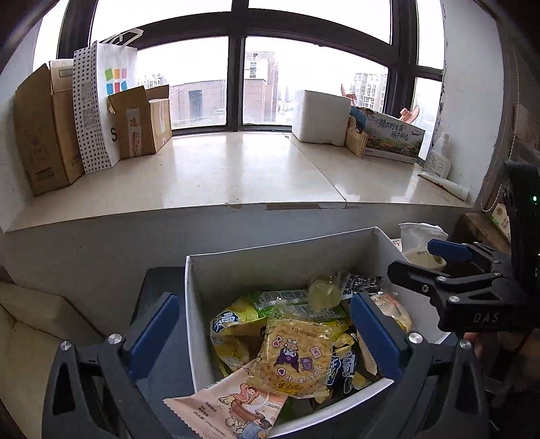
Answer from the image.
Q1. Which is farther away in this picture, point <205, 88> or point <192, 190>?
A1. Point <205, 88>.

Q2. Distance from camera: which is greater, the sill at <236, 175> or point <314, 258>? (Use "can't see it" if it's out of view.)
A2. The sill at <236, 175>.

